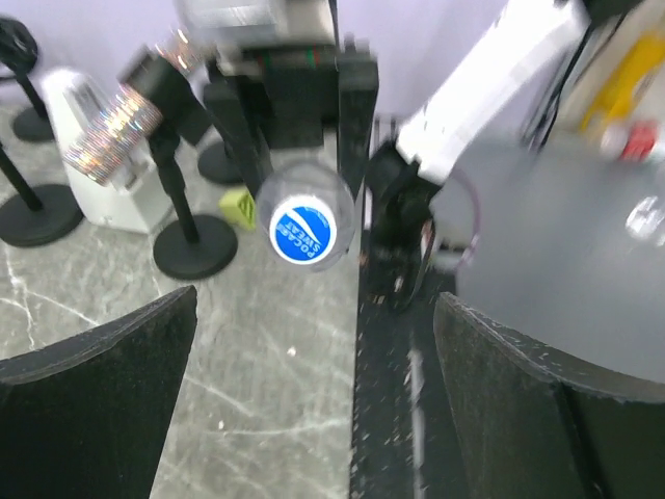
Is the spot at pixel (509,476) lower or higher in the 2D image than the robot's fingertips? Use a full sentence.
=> In the 2D image, the spot at pixel (509,476) appears lower than the robot's fingertips.
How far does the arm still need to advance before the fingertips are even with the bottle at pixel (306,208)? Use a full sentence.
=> The axial distance from the jaws to the bottle at pixel (306,208) is 4.5 cm.
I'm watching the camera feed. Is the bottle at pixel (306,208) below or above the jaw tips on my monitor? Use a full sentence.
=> In the photo, the bottle at pixel (306,208) is above the jaw tips.
